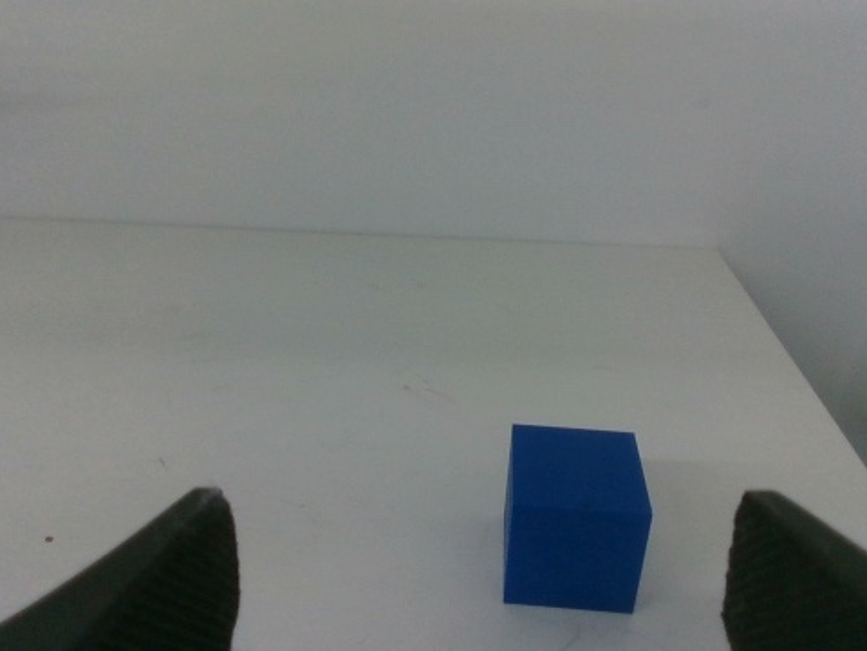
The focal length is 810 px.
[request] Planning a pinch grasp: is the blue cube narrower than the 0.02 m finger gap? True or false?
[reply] False
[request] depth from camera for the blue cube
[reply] 0.286 m
